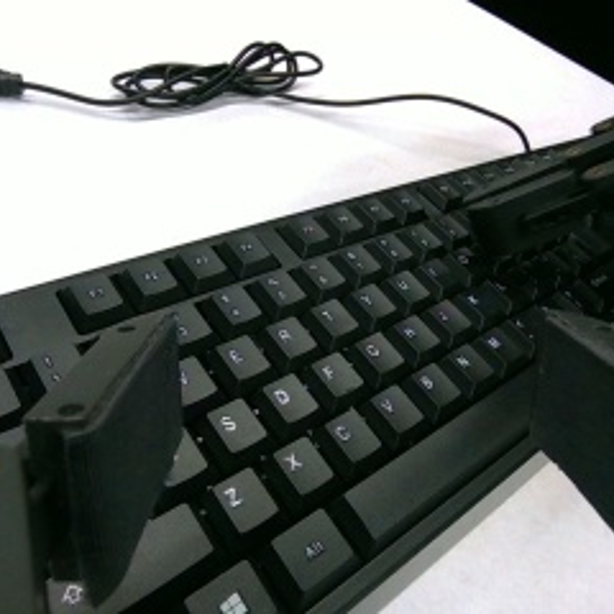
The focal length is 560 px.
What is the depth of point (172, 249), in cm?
19.8
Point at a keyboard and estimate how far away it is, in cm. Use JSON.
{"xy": [356, 326], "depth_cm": 19.2}
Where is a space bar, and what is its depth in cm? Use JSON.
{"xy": [379, 507], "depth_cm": 15.1}
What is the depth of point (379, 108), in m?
0.367
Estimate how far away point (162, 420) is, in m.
0.094
